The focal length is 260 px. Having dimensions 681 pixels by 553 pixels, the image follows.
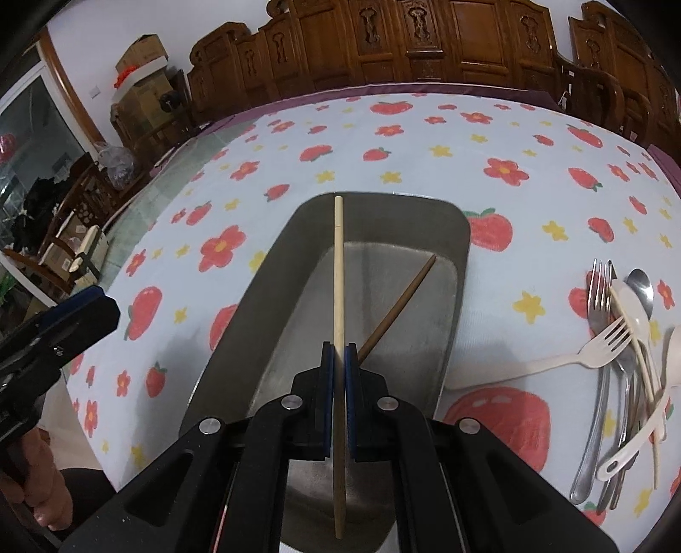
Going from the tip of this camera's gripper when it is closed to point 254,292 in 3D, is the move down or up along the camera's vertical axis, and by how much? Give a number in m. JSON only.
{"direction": "up", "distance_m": 0.033}

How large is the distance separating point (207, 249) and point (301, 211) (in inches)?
6.64

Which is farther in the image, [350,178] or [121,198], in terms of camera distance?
[121,198]

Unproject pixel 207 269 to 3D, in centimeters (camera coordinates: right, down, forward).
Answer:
(-14.7, -2.0, 26.7)

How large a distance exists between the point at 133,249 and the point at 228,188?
23.4 cm

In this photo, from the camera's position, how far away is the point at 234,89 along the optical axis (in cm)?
115.1

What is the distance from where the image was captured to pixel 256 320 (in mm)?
165

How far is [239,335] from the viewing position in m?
0.153

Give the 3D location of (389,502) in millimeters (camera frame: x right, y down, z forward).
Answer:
(29, 125, 112)

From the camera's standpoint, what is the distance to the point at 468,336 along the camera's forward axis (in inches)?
6.14

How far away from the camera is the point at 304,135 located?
0.407 m

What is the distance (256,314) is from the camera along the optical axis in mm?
165

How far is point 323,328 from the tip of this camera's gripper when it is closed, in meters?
0.059

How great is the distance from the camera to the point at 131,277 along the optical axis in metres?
0.324

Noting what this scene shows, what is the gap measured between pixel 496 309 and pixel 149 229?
54.8 centimetres

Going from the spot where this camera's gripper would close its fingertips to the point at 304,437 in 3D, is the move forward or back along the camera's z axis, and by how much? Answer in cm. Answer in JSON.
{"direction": "back", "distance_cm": 6.1}

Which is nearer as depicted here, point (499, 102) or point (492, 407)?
point (492, 407)

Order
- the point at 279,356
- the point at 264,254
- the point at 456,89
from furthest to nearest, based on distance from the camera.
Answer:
the point at 456,89 > the point at 264,254 > the point at 279,356

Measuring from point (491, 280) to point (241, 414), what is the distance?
205 mm

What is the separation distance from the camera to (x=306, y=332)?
189 millimetres

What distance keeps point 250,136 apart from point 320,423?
608 millimetres

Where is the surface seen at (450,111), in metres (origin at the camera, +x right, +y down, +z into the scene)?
(0.192, -0.300, 0.345)

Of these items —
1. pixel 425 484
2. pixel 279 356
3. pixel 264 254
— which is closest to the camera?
pixel 425 484

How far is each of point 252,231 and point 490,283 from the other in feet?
0.797

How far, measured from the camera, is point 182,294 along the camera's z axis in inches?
10.14

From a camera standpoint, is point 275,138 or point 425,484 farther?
point 275,138

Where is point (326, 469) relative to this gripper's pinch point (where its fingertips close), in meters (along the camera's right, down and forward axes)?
(-0.009, 0.074, 0.002)
